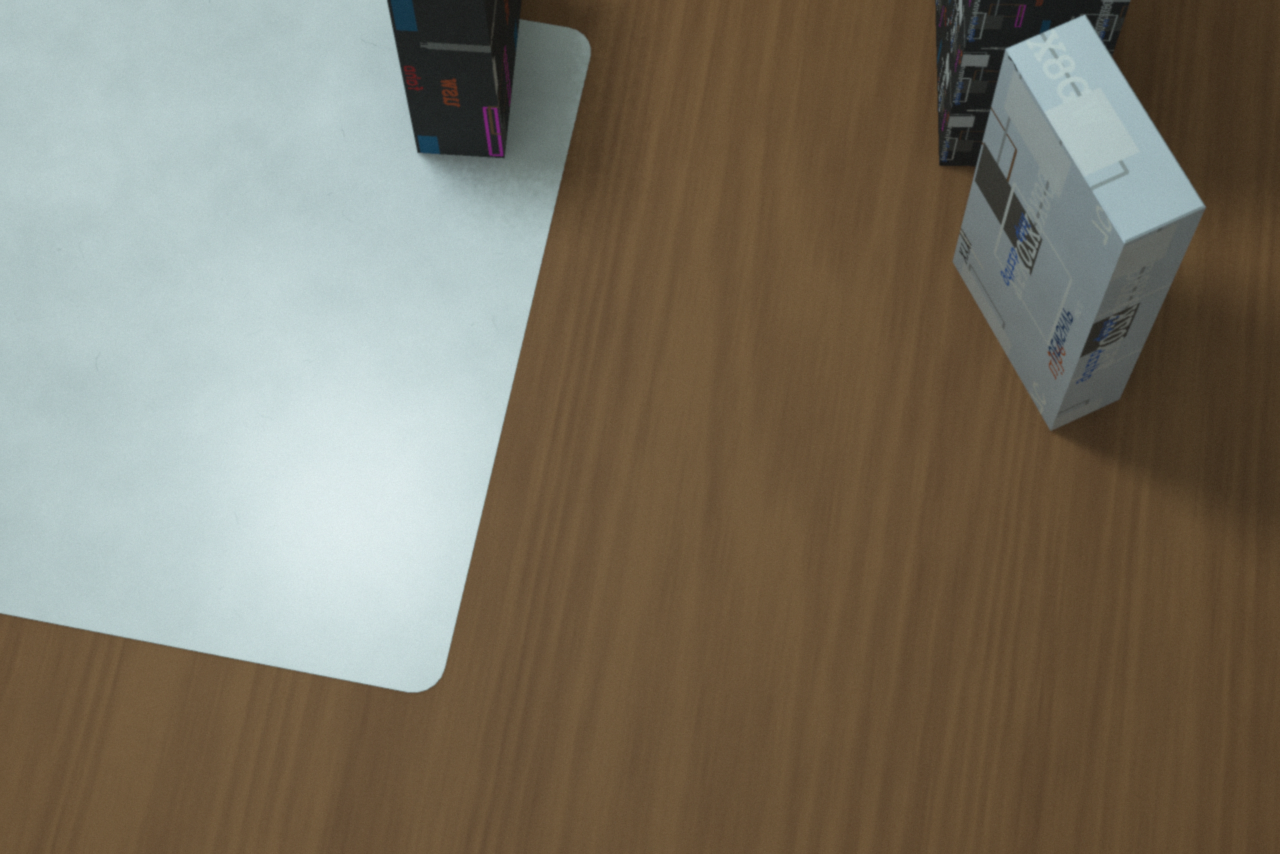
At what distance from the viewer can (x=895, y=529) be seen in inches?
41.84

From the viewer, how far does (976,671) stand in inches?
40.91

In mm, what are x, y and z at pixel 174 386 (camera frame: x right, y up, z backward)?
(-205, 18, -1090)

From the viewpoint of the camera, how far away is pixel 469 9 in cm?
100.9

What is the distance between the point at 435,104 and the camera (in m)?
1.086

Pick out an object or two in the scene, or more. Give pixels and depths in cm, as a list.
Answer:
- box [1072, 221]: 94.4 cm

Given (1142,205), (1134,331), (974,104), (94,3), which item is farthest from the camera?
(94,3)

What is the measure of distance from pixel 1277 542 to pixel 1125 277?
18.4 cm

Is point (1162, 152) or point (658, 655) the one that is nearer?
point (1162, 152)

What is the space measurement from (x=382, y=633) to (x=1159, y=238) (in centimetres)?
36.5

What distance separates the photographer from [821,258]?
111.0cm

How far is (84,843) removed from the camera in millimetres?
1016

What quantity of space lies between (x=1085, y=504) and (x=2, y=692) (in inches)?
18.44

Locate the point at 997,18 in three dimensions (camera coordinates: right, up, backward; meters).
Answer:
(0.146, 0.166, -1.006)

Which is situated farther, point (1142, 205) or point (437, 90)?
point (437, 90)

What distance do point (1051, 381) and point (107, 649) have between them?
41.6 cm

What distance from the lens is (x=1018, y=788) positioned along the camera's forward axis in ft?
3.348

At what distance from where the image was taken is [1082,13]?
3.282 feet
